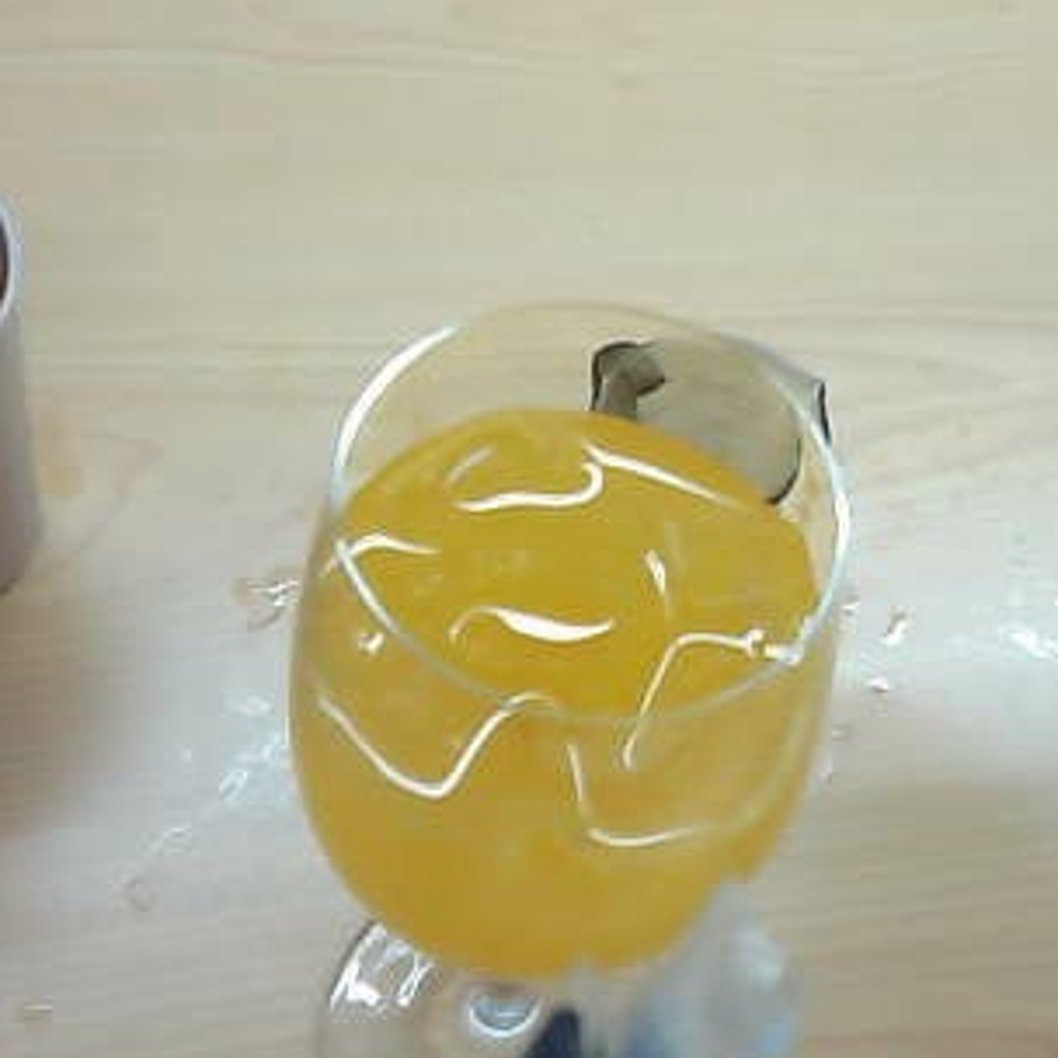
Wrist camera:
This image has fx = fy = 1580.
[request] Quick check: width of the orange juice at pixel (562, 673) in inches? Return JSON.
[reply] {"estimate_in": 2.8}
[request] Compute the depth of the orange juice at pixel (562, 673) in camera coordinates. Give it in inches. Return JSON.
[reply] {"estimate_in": 8.2}
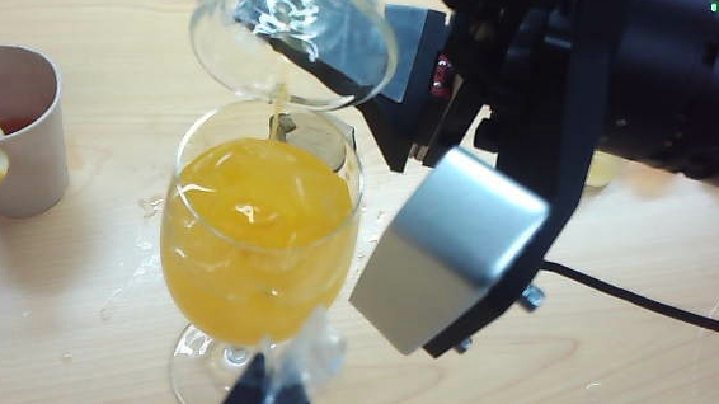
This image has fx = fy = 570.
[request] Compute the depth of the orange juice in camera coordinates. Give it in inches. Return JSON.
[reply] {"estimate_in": 7.6}
